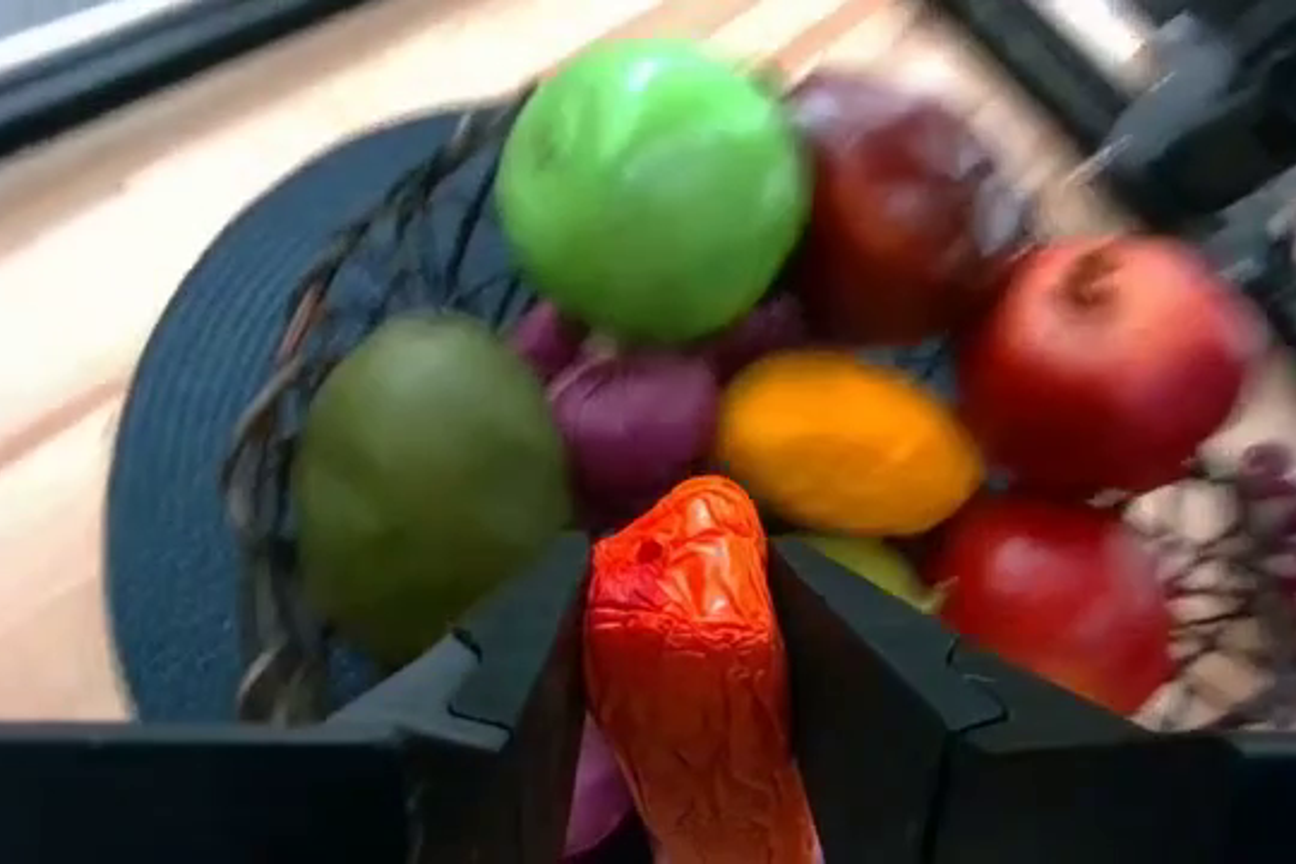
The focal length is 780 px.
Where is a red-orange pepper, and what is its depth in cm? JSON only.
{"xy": [680, 627], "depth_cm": 8.8}
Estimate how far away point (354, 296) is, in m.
0.295
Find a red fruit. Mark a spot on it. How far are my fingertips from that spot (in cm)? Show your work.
Where the fingertips would meet: at (691, 574), depth ≈ 11.0 cm
Red fruit: at (1119, 339), depth ≈ 21.1 cm
Forward = object depth - fingertip depth = 21.1 - 11.0 = 10.1 cm
Right of the fingertips ≈ 12.7 cm
Down from the fingertips ≈ -4.6 cm
Total distance = √(forward² + right² + down²) = √(10.1² + 12.7² + (-4.6)²) = 16.9 cm
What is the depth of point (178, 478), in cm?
25.3
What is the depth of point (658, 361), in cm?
20.1
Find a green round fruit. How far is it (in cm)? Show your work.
Location: (654, 190)
Opposite edges: (522, 110), (781, 266)
Size in pixels = √((781 - 522)² + (266 - 110)²) = 302 px
Actual size ≈ 7.9 cm
Distance from the camera = focal length · actual size / size in pixels = 780 · 7.9 / 302 = 20.4 cm
